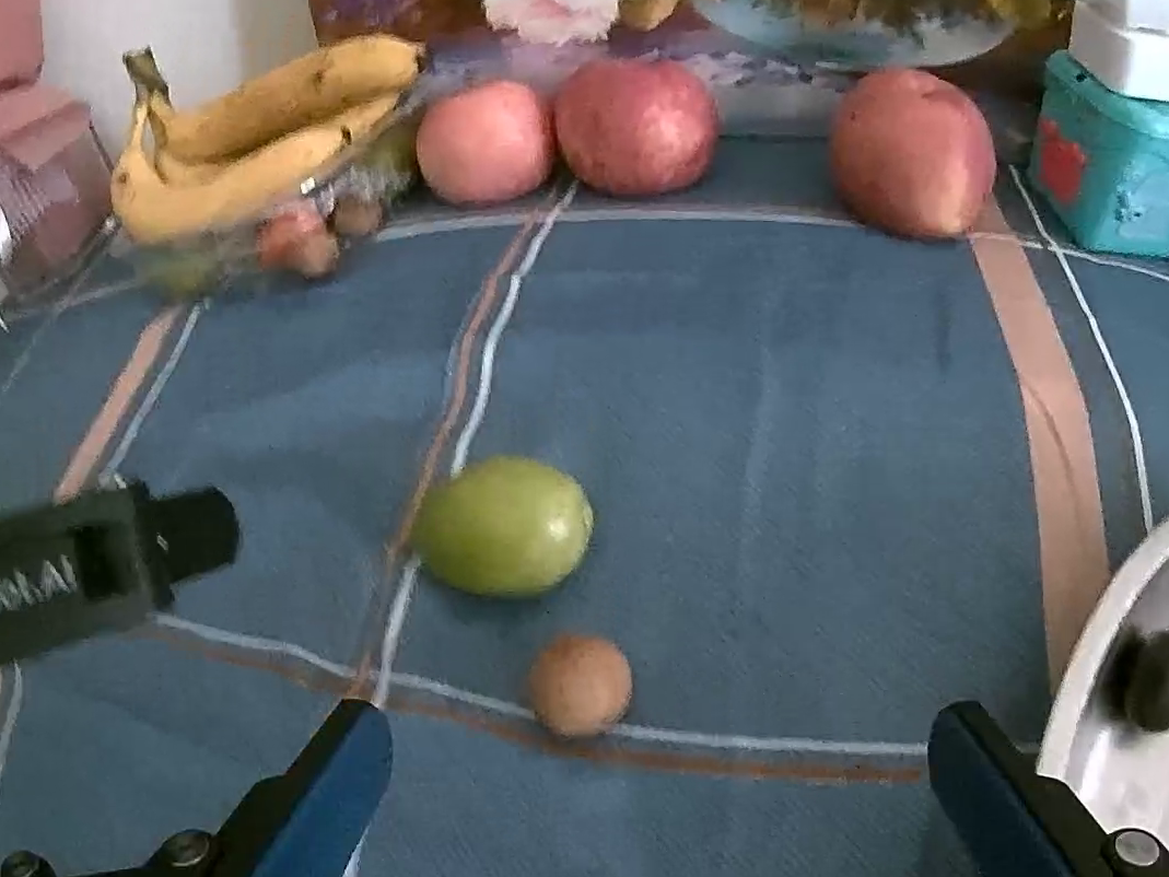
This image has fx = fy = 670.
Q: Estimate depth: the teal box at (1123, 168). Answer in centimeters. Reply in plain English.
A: The teal box at (1123, 168) has a depth from the camera of 21.1 cm.
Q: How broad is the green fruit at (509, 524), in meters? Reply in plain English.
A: Measured across, the green fruit at (509, 524) comes to 0.046 m.
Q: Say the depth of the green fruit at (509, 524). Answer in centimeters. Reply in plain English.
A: The green fruit at (509, 524) sits 17.0 cm from the camera.
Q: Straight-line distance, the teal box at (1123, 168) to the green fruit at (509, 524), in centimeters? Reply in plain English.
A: The teal box at (1123, 168) and the green fruit at (509, 524) are 29.0 cm apart.
